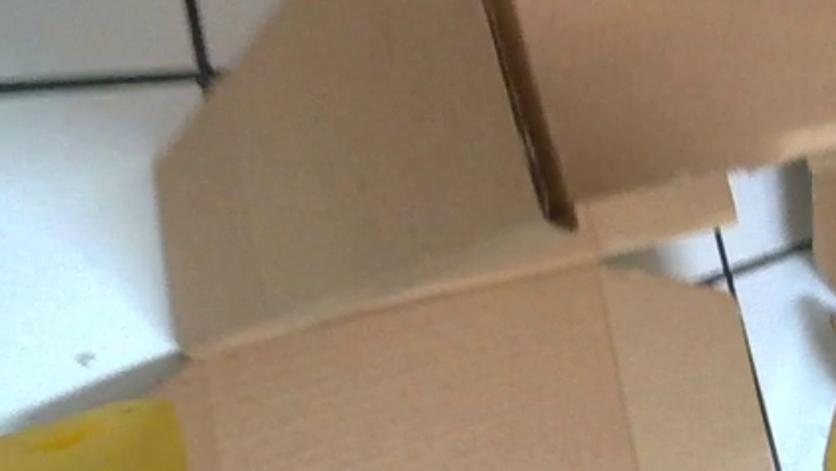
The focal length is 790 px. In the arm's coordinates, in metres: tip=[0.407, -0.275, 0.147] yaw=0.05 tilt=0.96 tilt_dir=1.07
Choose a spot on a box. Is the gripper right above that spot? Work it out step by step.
Box: at (654, 6)
Going straight down, the gripper lands at: (181, 417)
Gap right in the image ≈ 0.014 m
Gap up in the image ≈ 0.055 m
Image right, in the arm's axes = (cos(yaw), sin(yaw)) = (cos(0.05), sin(0.05)) = (0.999, 0.050)
Image up, in the arm's axes = (-sin(yaw), cos(yaw)) = (-0.050, 0.999)
Move = gap right × image right + gap up × image up = 0.014 × (0.999, 0.050) + 0.055 × (-0.050, 0.999) = (0.011, 0.056) m
Target = tip + move = (0.407, -0.275) + (0.011, 0.056) = (0.418, -0.219) m
Distance to move = √(0.011² + 0.056²) = 0.057 m
Lined up (within 0.02 m)? 0.057 ≥ 0.02, so no
